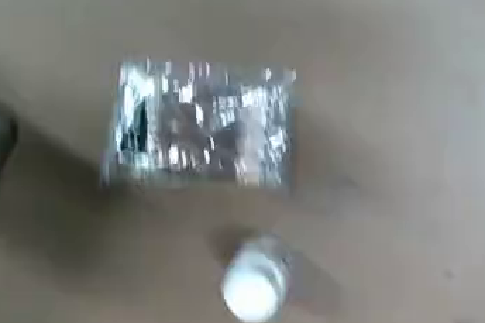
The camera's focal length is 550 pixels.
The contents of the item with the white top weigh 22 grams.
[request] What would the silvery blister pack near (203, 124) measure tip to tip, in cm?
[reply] 11.7 cm
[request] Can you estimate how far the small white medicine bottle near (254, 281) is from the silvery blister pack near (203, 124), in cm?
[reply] 10.7 cm
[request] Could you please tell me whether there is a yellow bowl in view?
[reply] No, there is no yellow bowl in view.
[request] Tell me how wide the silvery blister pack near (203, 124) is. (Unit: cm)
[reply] 7.3 cm
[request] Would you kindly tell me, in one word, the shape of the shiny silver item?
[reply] Rectangular
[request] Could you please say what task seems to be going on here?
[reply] Handling small tabletop items
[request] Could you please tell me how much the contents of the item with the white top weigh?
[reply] 22 grams
